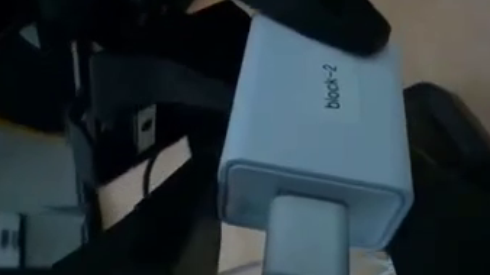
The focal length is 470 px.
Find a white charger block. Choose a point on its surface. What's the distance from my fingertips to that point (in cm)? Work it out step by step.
Where the fingertips would meet: at (296, 170), depth ≈ 11.0 cm
White charger block: at (315, 146), depth ≈ 8.5 cm
Ahead = object depth - fingertip depth = 8.5 - 11.0 = -2.5 cm
Right of the fingertips ≈ 0.1 cm
Down from the fingertips ≈ -0.9 cm
Distance = sqrt(ahead^2 + right^2 + down^2) = sqrt((-2.5)^2 + 0.1^2 + (-0.9)^2) = 2.7 cm
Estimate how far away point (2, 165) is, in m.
3.761
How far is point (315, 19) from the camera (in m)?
0.105
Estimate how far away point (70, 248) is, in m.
2.479
